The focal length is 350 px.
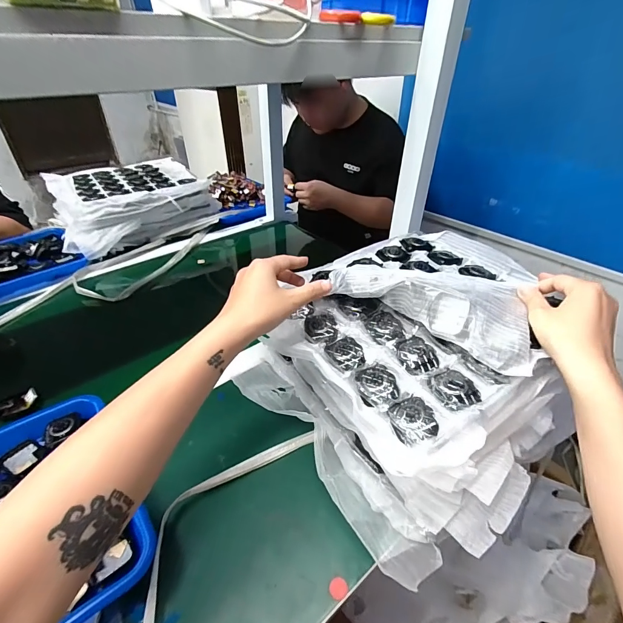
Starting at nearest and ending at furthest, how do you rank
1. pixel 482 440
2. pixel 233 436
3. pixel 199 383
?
pixel 199 383, pixel 482 440, pixel 233 436

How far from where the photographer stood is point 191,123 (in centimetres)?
198.6

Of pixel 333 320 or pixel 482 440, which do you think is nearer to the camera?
pixel 482 440

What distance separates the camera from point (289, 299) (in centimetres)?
34.0

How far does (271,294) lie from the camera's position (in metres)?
0.331

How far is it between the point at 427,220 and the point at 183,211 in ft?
2.490

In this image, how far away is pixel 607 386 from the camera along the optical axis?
0.296 meters

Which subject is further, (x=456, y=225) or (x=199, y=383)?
(x=456, y=225)

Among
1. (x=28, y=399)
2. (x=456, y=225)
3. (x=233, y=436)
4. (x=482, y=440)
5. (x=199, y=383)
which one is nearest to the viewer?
(x=199, y=383)

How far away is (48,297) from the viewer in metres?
0.706

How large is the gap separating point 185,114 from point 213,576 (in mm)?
2213

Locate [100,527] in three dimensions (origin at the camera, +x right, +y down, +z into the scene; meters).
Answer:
(-0.120, 0.123, 0.198)

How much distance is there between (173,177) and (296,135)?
20.71 inches

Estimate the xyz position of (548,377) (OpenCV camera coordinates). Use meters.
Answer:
(0.240, 0.067, 0.353)

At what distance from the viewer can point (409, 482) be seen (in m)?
0.341

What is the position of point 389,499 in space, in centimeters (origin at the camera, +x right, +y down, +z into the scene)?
(7.8, 18.7, 34.7)

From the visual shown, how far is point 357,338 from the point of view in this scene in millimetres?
386

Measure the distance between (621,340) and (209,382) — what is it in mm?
1162

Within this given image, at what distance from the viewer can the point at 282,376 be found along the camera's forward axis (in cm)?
49.8

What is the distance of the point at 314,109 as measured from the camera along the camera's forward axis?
39.87 inches

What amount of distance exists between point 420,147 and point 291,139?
855 mm

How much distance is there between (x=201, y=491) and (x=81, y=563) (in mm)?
185

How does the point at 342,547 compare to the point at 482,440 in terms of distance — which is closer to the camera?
the point at 482,440
